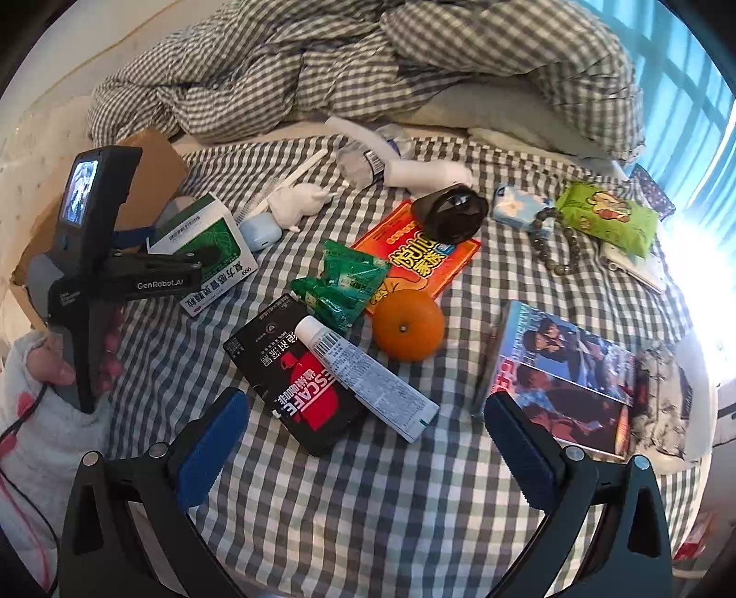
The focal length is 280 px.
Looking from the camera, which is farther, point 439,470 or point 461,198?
point 461,198

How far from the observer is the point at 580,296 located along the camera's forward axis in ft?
0.734

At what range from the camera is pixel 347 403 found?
19.0 centimetres

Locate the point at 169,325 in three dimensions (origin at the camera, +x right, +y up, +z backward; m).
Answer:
(-0.214, -0.019, -0.251)

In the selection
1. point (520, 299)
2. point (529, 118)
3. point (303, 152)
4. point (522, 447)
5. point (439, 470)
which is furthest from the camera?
point (303, 152)

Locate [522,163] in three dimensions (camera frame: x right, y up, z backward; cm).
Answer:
(20.6, 19.4, -30.2)

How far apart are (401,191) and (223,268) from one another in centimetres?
21.8

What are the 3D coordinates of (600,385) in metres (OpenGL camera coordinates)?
(0.188, -0.062, -0.166)

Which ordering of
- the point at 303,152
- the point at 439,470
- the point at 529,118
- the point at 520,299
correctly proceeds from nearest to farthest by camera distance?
1. the point at 439,470
2. the point at 520,299
3. the point at 529,118
4. the point at 303,152

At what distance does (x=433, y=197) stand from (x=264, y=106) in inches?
14.77

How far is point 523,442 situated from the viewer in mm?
71

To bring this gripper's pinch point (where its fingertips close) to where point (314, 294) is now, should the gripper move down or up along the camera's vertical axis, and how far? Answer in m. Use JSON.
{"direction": "up", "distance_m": 0.048}

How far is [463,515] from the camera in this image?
14.6 centimetres

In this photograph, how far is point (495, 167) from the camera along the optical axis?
0.986 feet

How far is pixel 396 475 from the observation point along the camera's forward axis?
6.41 inches

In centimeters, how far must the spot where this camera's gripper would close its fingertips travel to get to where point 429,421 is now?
7.4

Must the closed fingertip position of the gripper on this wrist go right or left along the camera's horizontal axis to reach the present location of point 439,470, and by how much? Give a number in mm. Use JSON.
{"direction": "right", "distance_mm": 45}

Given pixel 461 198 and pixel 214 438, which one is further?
pixel 461 198

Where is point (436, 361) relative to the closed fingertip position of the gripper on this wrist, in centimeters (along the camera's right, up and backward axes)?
(5.3, -0.5, -8.7)

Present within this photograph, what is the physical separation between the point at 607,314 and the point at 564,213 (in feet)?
0.453

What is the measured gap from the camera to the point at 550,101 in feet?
0.730

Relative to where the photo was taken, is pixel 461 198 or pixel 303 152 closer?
pixel 461 198

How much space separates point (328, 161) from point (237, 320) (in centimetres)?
25.7

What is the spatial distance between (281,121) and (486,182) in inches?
16.69

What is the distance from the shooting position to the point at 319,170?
0.350 meters

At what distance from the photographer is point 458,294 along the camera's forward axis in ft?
0.805

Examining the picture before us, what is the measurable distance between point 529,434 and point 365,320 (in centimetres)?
18.5
